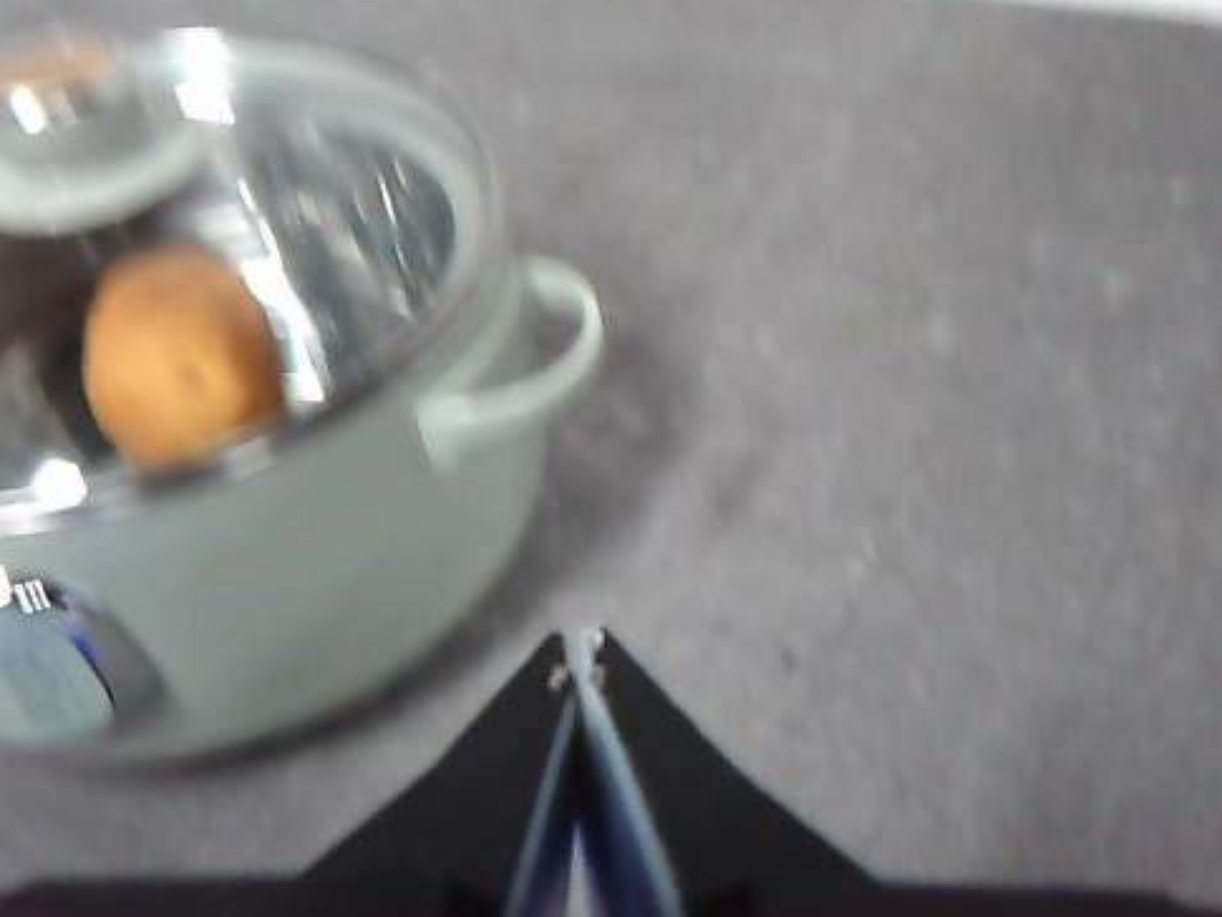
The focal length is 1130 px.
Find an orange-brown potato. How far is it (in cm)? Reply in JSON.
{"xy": [185, 353], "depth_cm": 36.4}
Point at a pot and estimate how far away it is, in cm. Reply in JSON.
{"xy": [285, 550], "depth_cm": 30.3}
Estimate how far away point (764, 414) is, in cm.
46.7
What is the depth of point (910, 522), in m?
0.422
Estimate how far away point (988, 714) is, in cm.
36.5
